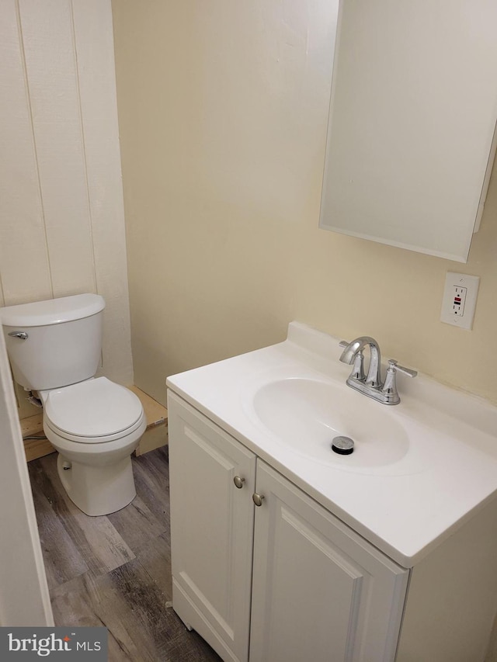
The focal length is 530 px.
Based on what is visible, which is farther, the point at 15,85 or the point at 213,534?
the point at 15,85

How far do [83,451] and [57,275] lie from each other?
85 centimetres

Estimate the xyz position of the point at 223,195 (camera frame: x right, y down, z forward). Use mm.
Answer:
(-87, -467, 1826)

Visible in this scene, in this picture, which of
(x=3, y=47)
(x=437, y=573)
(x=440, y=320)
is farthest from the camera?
(x=3, y=47)

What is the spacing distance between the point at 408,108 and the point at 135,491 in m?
1.78

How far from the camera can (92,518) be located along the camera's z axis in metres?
2.09

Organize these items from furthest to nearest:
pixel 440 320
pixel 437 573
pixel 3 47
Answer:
pixel 3 47 → pixel 440 320 → pixel 437 573

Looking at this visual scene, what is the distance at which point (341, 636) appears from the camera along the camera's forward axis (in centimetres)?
104

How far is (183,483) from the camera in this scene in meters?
1.46

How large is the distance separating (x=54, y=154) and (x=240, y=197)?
950 mm

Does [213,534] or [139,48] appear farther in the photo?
[139,48]

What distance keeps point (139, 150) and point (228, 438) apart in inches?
58.6

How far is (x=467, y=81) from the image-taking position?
105cm

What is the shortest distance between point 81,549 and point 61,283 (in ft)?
3.70

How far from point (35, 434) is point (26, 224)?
0.94 metres

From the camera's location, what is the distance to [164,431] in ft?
8.27

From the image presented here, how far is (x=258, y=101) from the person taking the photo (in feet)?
5.25

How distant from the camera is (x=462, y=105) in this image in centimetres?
106

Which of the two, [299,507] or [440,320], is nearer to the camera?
[299,507]

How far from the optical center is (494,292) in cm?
116

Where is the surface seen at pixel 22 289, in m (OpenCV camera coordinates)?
(-0.97, -0.18, 2.27)

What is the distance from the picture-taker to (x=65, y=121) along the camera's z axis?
2203 millimetres

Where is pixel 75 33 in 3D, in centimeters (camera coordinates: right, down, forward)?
(-70, -120, 214)
